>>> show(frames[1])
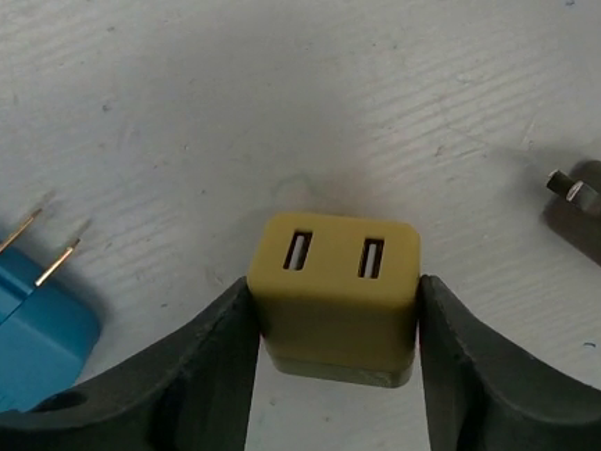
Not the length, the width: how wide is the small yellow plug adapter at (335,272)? approximately 4.0 centimeters
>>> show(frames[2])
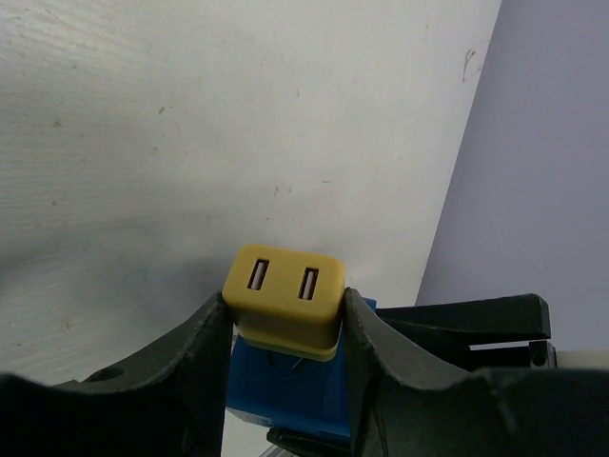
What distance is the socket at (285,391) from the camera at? approximately 15.3 centimeters
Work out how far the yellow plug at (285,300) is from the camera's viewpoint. approximately 12.4 centimeters
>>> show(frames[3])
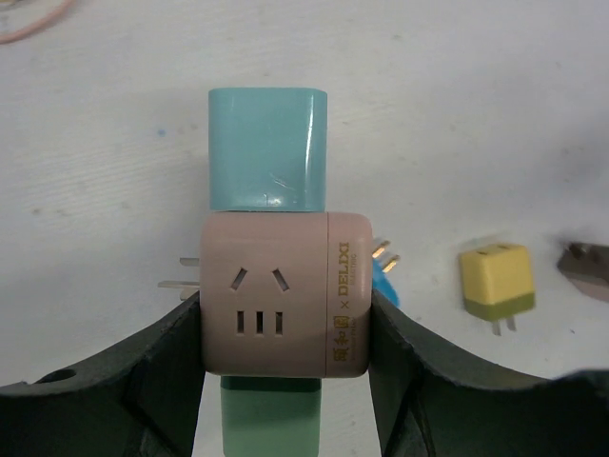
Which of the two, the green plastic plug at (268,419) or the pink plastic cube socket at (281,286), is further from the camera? the green plastic plug
